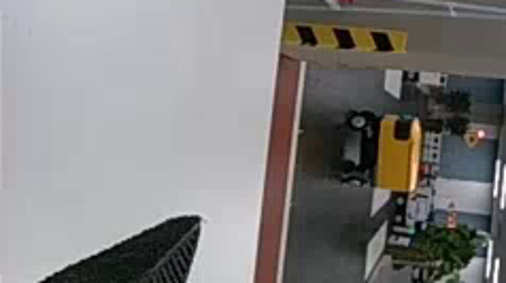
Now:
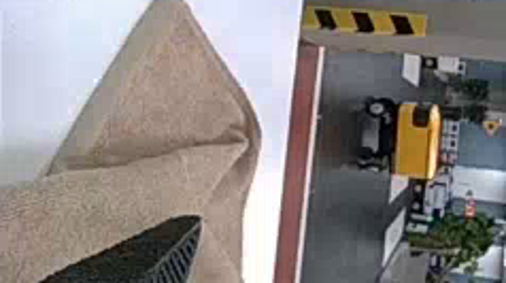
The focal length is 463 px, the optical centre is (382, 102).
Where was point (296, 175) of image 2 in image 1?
[277, 189]
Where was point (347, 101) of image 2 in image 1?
[329, 114]
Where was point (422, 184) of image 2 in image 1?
[403, 196]
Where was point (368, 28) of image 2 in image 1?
[349, 45]
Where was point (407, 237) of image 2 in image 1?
[389, 250]
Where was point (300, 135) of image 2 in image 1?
[282, 149]
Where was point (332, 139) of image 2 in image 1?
[314, 152]
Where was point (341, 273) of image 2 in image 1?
out of view
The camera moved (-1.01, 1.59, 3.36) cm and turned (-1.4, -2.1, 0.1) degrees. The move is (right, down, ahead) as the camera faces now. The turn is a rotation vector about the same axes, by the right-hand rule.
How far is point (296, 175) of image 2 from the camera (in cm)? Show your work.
Same point in image 1: (277, 189)
Lens distortion: small
With the camera's turn undone = (277, 189) rotated by (1.4, 2.1, -0.1) degrees = (295, 177)
Parallax in y = 177 − 175 = 2 px, too small to triangulate
Estimated depth ≈ 296.6 cm
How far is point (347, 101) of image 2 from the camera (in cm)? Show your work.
Same point in image 1: (329, 114)
Lens distortion: small
With the camera's turn undone = (329, 114) rotated by (1.4, 2.1, -0.1) degrees = (346, 103)
Parallax in y = 103 − 101 = 2 px, too small to triangulate
Estimated depth ≈ 414.9 cm
